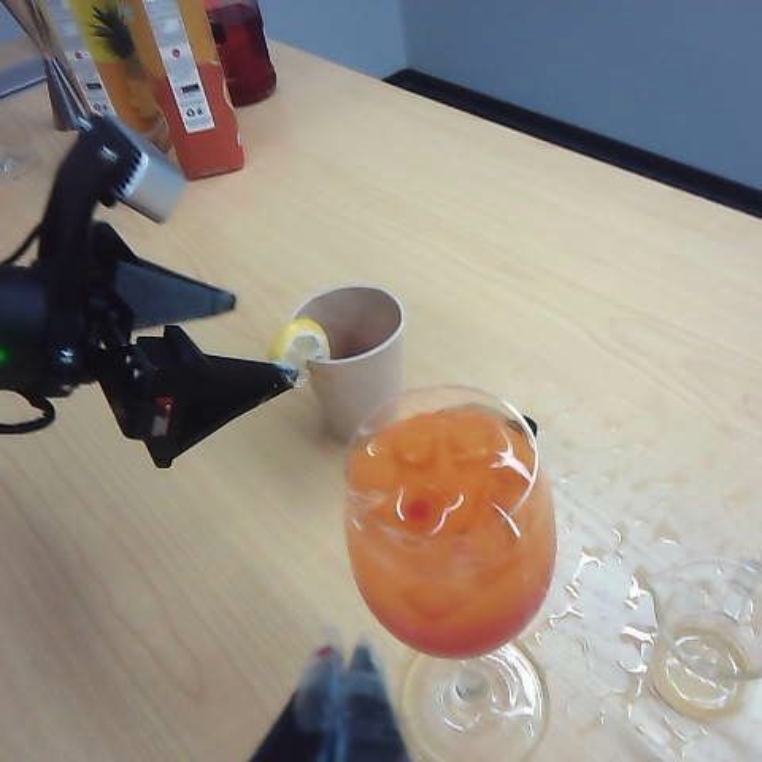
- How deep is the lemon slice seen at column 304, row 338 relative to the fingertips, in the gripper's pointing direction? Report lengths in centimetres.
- Roughly 31.6cm
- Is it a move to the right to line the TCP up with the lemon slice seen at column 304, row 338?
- No
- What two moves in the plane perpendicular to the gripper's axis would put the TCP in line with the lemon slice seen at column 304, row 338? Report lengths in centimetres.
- Left 6.4cm and down 12.3cm
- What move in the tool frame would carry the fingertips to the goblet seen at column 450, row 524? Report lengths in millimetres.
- Right 18mm, down 80mm and forward 112mm
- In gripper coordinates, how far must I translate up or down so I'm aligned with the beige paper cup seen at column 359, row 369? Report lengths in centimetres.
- Down 13.9cm
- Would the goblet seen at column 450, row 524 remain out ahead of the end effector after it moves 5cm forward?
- Yes
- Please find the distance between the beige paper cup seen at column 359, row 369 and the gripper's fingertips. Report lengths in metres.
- Roughly 0.339m
